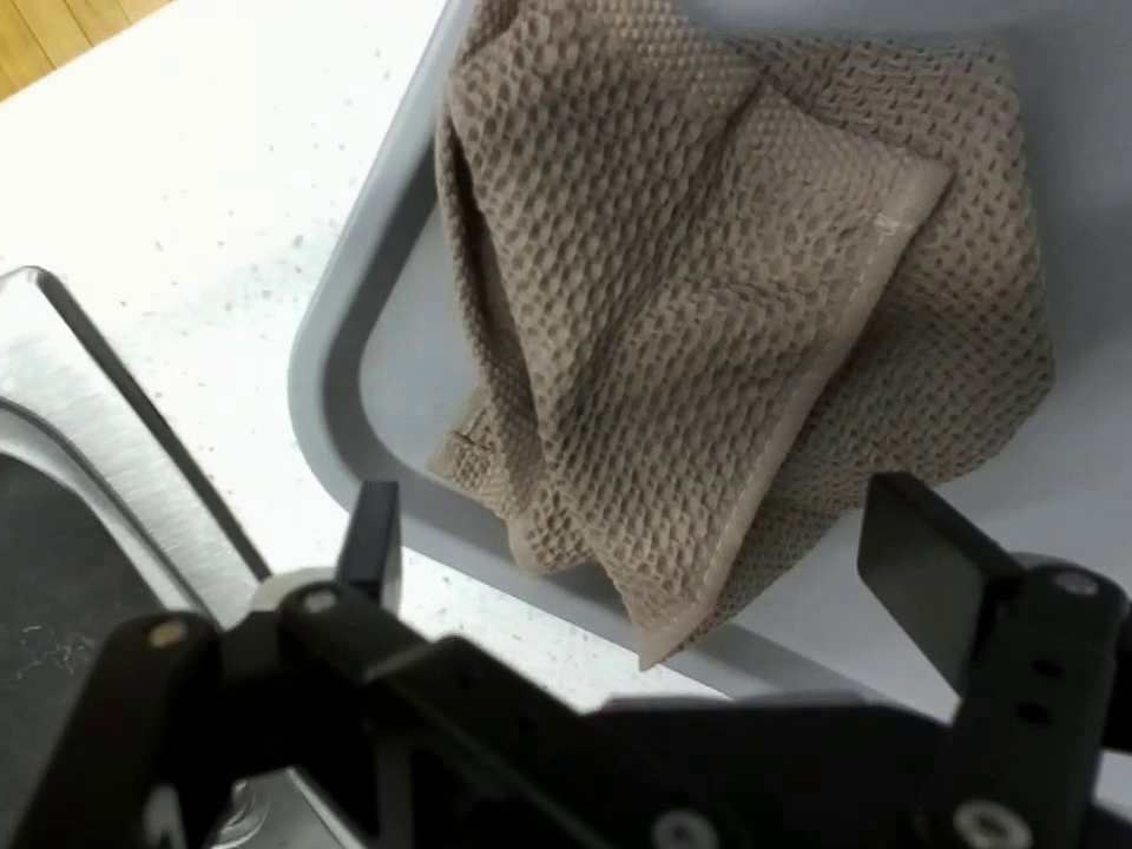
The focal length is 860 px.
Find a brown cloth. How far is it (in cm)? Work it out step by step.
Location: (737, 210)
Edges: (465, 329), (1047, 338)
Span in the image = sqrt((1047 - 465)^2 + (338 - 329)^2) = 582 px
Physical span: about 13.9 cm
Distance = focal length * physical span / span in the image = 860 * 13.9 / 582 = 20.5 cm
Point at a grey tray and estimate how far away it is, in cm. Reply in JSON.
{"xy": [1093, 493], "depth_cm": 28.4}
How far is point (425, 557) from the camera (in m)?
0.31
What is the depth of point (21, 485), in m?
0.32
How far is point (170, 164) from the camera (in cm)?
25.8
